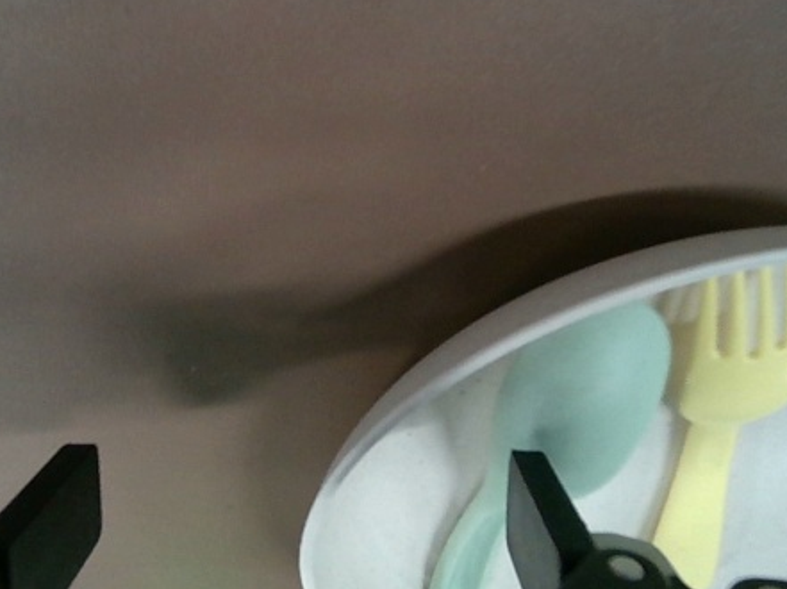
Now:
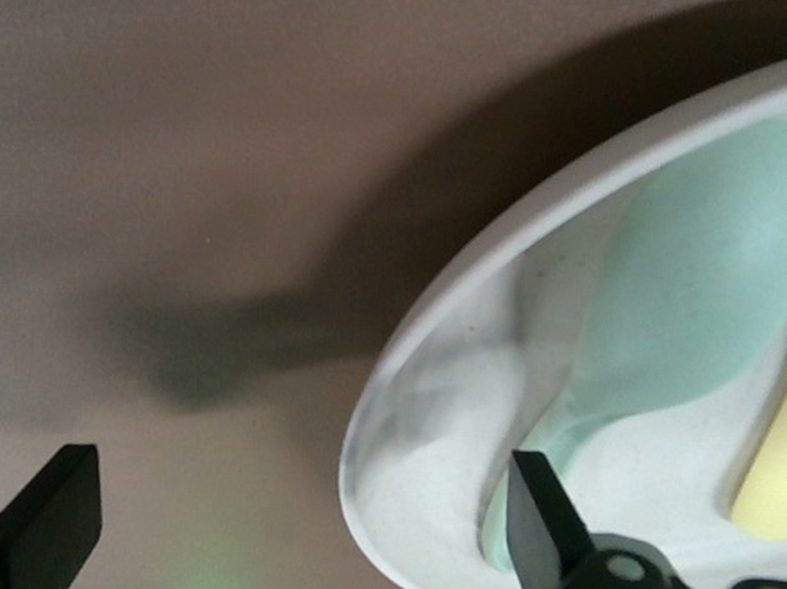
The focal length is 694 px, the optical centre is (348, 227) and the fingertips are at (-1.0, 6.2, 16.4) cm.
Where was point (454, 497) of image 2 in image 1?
[401, 568]
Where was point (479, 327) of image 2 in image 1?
[415, 433]
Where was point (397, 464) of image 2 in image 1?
[350, 543]
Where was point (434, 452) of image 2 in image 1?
[383, 531]
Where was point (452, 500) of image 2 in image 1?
[400, 571]
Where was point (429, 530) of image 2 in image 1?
out of view
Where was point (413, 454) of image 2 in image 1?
[364, 533]
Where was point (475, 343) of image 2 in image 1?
[414, 445]
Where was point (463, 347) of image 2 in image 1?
[404, 448]
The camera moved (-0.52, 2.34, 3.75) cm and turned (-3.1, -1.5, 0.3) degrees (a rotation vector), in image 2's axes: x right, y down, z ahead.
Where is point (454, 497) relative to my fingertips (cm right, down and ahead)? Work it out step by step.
Same point in image 1: (401, 568)
Lens distortion: small
With the camera's turn undone = (401, 568) rotated by (3.1, 1.5, -0.3) degrees = (419, 523)
Disparity in x = 419 − 454 = -35 px
Pixels from centre = 419 − 348 = 71 px
Depth = (focal length × move right − pixels from centre × move ahead) / disparity = (694 × (-0.52) − 71 × 3.75) / (-35) = (-360.88 − 266.25) / (-35) = -627.13 / (-35) = 17.9 cm
Right of the camera = (x − centre x) × depth / focal length = (454 − 348) × 17.9 / 694 = 2.7 cm
Down from the camera = (y − centre y) × depth / focal length = (497 − 227) × 17.9 / 694 = 7.0 cm
Offset = (right, down, depth) − fingertips = (2.7, 7.0, 17.9) − (-1.0, 6.2, 16.4) = (3.7, 0.8, 1.5) cm
Between the fingers? maybe
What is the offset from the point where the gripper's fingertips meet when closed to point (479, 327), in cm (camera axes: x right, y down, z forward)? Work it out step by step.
Same point in image 1: (415, 433)
Lens distortion: small
With the camera's turn undone = (415, 433) rotated by (3.1, 1.5, -0.3) degrees = (433, 393)
Disparity in y = 393 − 327 = 66 px
Pixels from centre = 393 − 227 = 166 px
Depth = (focal length × move down − pixels from centre × move ahead) / disparity = (694 × 2.34 − 166 × 3.75) / 66 = (1623.96 − 622.5) / 66 = 1001.46 / 66 = 15.2 cm
Right of the camera = (x − centre x) × depth / focal length = (479 − 348) × 15.2 / 694 = 2.9 cm
Down from the camera = (y − centre y) × depth / focal length = (327 − 227) × 15.2 / 694 = 2.2 cm
Offset = (right, down, depth) − fingertips = (2.9, 2.2, 15.2) − (-1.0, 6.2, 16.4) = (3.9, -4.0, -1.2) cm
Between the fingers? no
